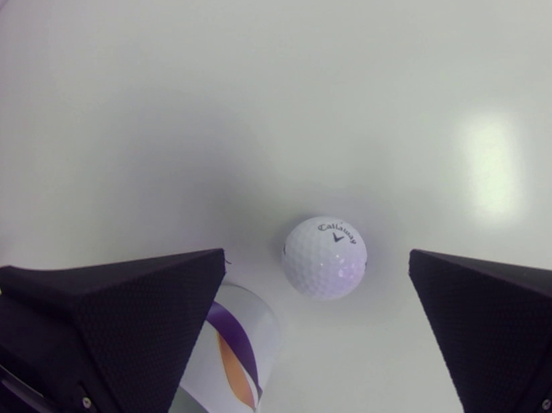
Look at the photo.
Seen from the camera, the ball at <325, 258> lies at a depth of 13.8 centimetres.
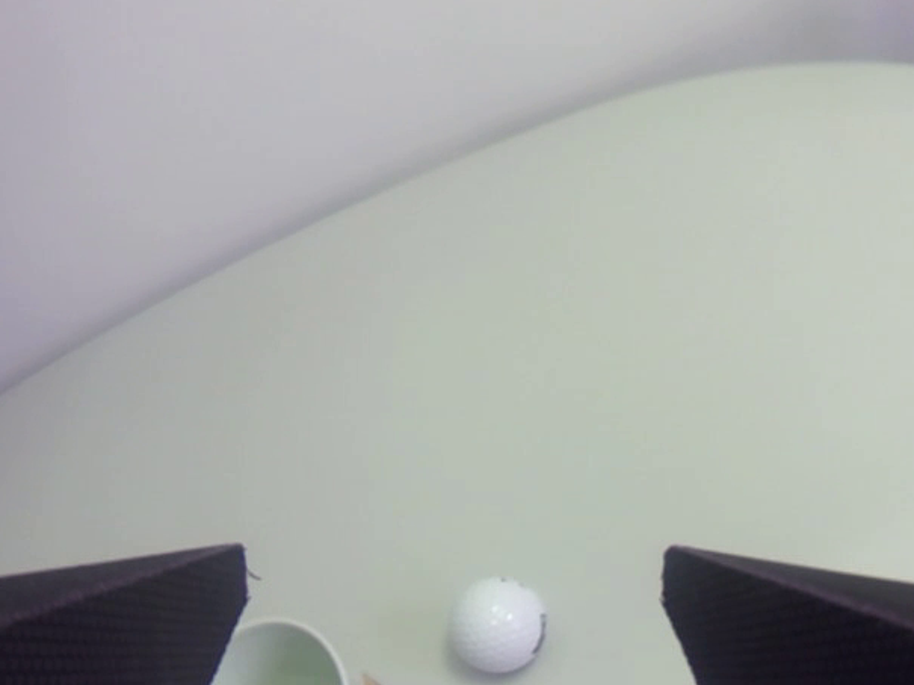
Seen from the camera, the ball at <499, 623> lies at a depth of 28.1 centimetres.
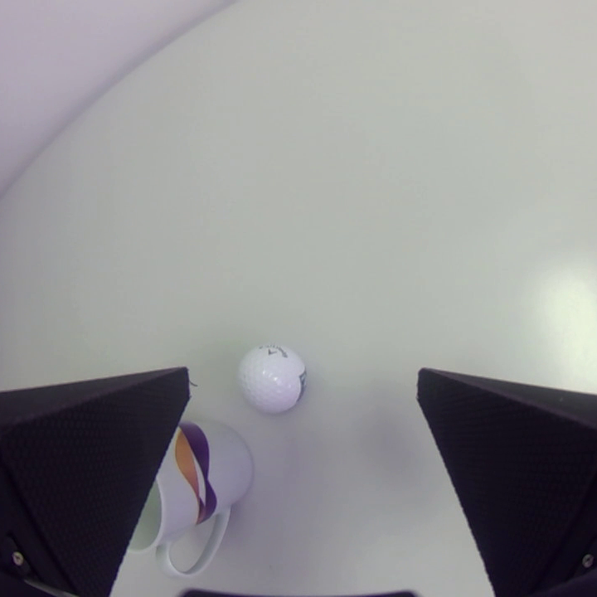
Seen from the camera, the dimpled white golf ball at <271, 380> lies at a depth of 21.6 centimetres.
